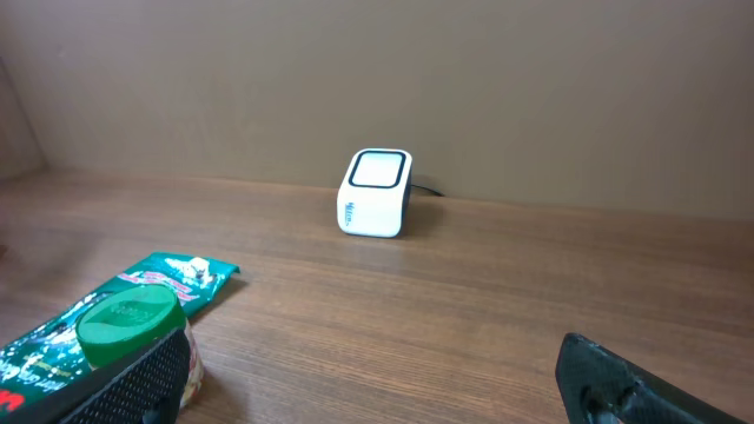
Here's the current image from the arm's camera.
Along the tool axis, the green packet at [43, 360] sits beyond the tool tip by 16.6 cm.
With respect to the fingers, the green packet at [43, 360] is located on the left.
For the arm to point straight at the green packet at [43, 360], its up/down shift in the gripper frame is 17.9 cm down.
